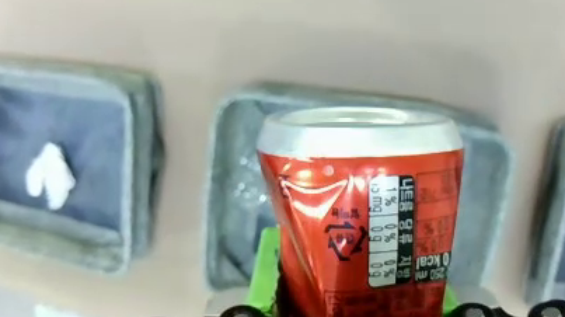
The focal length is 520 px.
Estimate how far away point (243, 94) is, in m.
0.467
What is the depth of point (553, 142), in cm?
51.4
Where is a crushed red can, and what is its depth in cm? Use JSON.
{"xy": [362, 257], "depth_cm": 10.3}
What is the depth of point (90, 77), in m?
0.496
